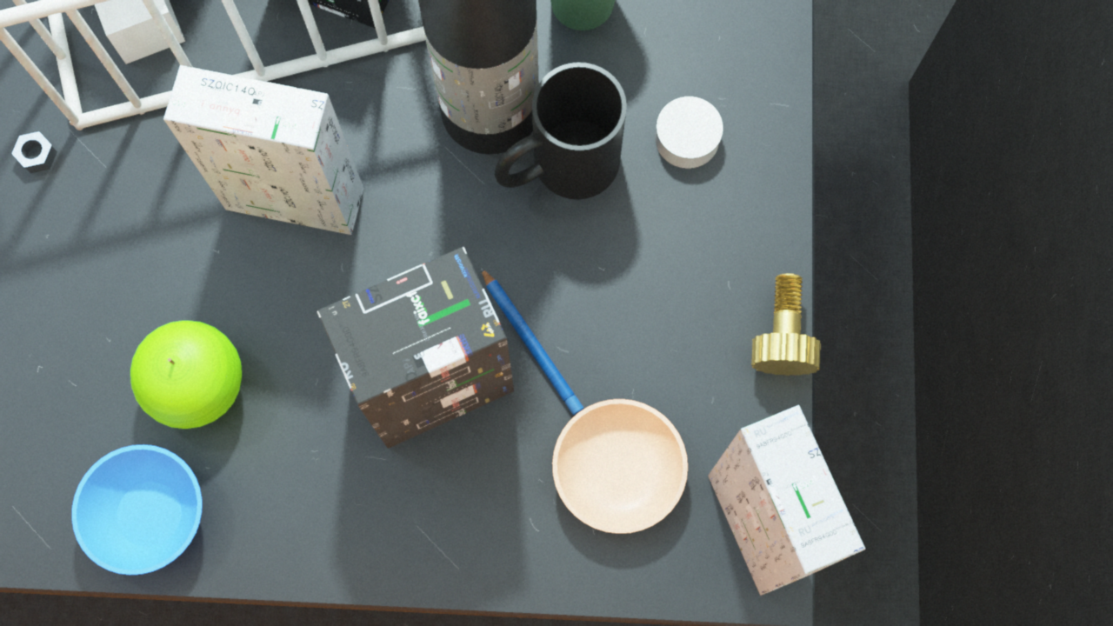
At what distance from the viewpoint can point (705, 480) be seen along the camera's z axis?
99.0cm

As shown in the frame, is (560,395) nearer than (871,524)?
Yes

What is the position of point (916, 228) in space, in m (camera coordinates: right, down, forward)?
(0.517, -0.122, 1.996)

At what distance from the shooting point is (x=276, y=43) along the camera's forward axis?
3.543 ft

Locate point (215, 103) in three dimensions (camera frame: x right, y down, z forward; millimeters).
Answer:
(-217, -133, 880)

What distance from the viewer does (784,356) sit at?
0.965m

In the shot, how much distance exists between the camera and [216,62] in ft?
3.529

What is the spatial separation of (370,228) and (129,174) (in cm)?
18.9

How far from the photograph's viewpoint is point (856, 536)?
797 millimetres

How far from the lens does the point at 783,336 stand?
0.969m

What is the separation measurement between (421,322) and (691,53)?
1.172 ft

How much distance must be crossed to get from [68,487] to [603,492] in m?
0.382

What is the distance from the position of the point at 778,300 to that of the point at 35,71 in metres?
0.547

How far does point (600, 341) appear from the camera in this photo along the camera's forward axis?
3.336 feet

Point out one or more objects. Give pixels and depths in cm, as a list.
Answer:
- nut [29,143]: 105.0 cm
- box [783,502]: 80.2 cm

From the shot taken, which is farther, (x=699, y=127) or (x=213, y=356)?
(x=699, y=127)

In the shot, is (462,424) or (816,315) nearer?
(462,424)

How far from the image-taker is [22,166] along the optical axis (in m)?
1.053
